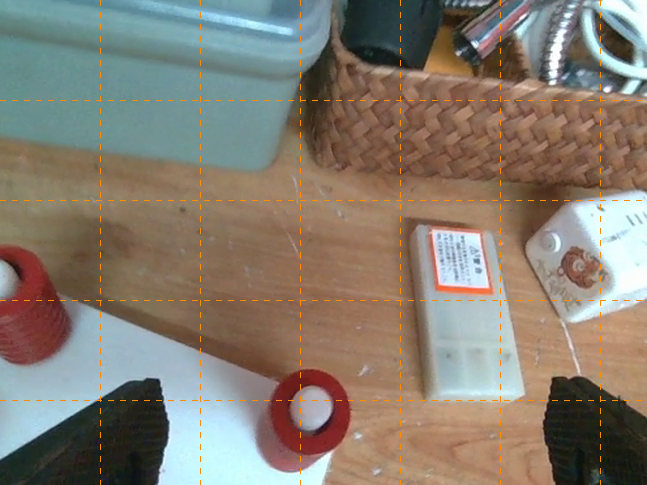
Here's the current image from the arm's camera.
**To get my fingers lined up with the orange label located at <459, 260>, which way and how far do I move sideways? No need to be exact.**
Right: 6 cm.

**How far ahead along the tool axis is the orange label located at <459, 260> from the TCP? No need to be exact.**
18 cm.

